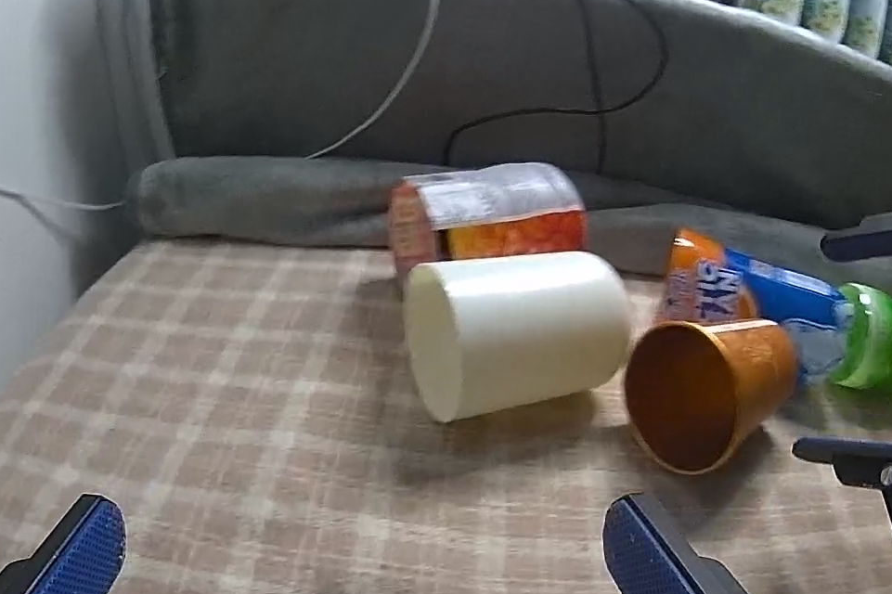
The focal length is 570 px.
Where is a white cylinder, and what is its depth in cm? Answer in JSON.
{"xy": [503, 333], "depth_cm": 22.9}
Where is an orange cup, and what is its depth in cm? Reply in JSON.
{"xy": [699, 388], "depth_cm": 24.3}
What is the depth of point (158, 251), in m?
0.394
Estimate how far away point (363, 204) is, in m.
0.380
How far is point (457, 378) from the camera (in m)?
0.232
